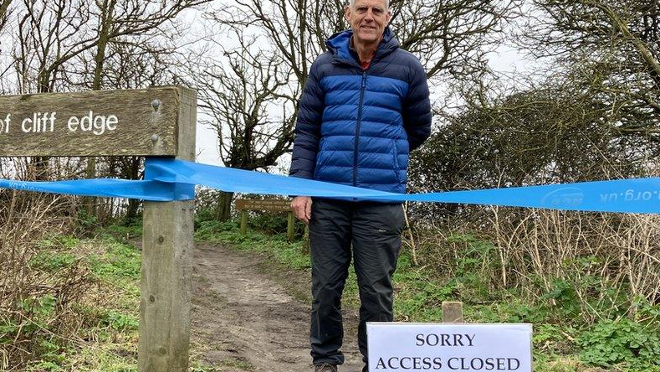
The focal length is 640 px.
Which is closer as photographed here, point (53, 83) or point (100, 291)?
point (100, 291)

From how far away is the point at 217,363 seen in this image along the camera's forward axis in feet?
13.9

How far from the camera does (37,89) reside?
6377 mm

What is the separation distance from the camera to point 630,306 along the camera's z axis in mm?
5150

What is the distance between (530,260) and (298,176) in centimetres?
372

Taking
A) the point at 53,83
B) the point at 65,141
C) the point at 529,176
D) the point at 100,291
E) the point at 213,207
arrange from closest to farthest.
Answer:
the point at 65,141 < the point at 100,291 < the point at 529,176 < the point at 53,83 < the point at 213,207

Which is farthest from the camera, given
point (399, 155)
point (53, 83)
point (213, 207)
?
point (213, 207)

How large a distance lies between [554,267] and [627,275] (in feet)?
2.23

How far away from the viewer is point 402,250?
917 cm

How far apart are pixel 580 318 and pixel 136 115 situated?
162 inches

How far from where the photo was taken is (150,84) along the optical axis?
1658 centimetres

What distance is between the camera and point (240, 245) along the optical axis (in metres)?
14.8

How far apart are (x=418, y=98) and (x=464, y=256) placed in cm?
419

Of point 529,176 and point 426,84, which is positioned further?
point 529,176

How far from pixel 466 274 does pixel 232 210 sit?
12.2 meters

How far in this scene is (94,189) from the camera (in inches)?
109

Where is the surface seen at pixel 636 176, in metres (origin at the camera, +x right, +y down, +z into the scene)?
(3.38, -0.10, 7.19)

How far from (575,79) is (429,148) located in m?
3.02

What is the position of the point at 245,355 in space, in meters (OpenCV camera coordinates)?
(-0.62, 1.24, 4.62)

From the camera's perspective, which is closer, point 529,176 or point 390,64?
point 390,64

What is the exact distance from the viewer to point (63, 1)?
46.4 feet

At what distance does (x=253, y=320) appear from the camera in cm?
627

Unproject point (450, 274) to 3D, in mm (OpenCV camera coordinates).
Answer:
(1427, 1049, 7598)
